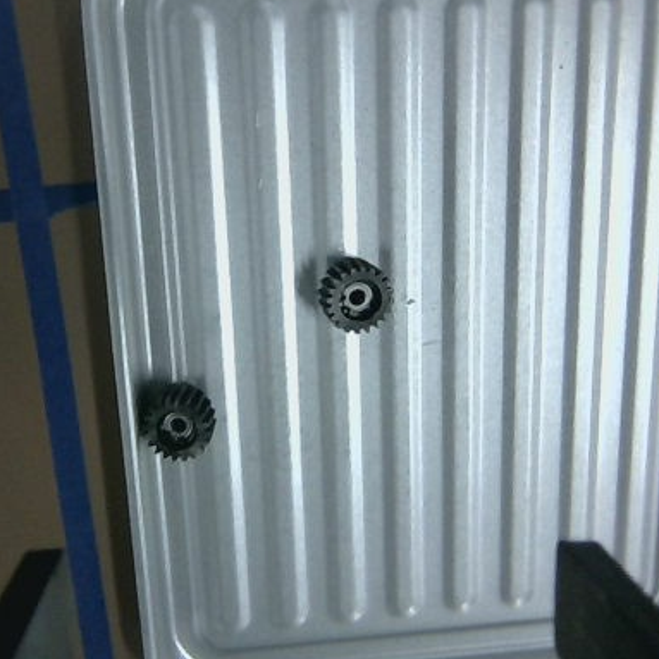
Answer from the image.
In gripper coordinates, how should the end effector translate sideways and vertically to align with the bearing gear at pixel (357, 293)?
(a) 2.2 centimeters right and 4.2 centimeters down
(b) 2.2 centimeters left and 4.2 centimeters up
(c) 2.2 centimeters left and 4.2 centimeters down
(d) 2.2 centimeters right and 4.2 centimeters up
(d) 2.2 centimeters right and 4.2 centimeters up
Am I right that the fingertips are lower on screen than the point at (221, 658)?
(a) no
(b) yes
(a) no
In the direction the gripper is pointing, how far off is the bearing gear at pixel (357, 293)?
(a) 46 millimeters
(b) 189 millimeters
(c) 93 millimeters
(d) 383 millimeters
(c) 93 millimeters
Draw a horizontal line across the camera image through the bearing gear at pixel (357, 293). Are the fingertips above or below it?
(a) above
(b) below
(b) below
